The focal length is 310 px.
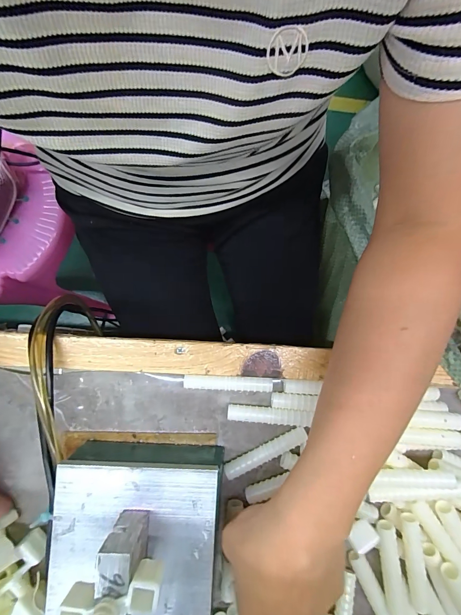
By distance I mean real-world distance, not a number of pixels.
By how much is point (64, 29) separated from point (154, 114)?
6.5 centimetres

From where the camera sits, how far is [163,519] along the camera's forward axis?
0.765ft

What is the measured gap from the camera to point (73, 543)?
0.762 ft

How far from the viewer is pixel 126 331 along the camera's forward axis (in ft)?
1.429

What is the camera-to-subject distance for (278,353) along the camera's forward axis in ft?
0.878

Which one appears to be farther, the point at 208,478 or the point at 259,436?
the point at 259,436

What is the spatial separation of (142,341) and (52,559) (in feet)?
0.566

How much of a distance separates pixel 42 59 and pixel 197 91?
0.093m

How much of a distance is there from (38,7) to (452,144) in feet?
0.790

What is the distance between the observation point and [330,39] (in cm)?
17.7

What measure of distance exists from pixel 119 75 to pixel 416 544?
0.421 metres

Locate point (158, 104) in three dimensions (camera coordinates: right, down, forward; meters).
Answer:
(-0.051, -0.145, 0.225)

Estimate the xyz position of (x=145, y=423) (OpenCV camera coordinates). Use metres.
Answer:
(-0.078, 0.108, 0.286)

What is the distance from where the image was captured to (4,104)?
204 mm

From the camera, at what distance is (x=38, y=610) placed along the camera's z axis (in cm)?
24.4

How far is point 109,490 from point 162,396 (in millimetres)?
81

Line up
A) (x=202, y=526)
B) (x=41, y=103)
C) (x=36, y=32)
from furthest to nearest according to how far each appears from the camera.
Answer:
(x=202, y=526) → (x=41, y=103) → (x=36, y=32)

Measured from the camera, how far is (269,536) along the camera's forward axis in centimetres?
18.5

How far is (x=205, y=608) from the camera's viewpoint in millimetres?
229

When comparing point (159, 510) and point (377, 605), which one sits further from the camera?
point (377, 605)

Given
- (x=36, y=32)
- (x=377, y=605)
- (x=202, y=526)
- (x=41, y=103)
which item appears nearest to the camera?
(x=36, y=32)

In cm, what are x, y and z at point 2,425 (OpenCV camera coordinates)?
(-20.7, 10.8, 28.7)

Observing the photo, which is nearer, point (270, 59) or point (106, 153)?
point (270, 59)
